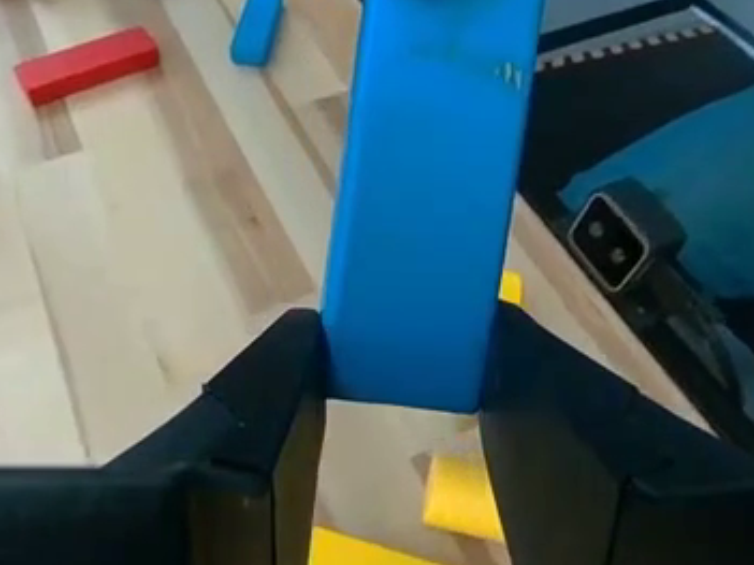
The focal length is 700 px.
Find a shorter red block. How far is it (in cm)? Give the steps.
Location: (56, 76)
Edges: (22, 87), (155, 43)
Size in pixels = sqrt((155 - 22)^2 + (87 - 43)^2) = 140 px
Actual size ≈ 8.9 cm
Distance from the camera = focal length * actual size / size in pixels = 700 * 8.9 / 140 = 44.5 cm
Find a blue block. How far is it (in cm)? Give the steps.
Location: (447, 26)
Edges: (348, 124), (520, 148)
Size in pixels = sqrt((520 - 348)^2 + (148 - 124)^2) = 174 px
Actual size ≈ 2.4 cm
Distance from the camera = focal length * actual size / size in pixels = 700 * 2.4 / 174 = 9.7 cm
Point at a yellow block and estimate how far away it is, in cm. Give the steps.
Location: (456, 508)
Edges: (460, 531), (474, 459)
Size in pixels = sqrt((474 - 460)^2 + (531 - 459)^2) = 73 px
Actual size ≈ 2.9 cm
Distance from the camera = focal length * actual size / size in pixels = 700 * 2.9 / 73 = 27.8 cm
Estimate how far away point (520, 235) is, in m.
0.403
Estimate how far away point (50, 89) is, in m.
0.444
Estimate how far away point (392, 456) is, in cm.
31.9
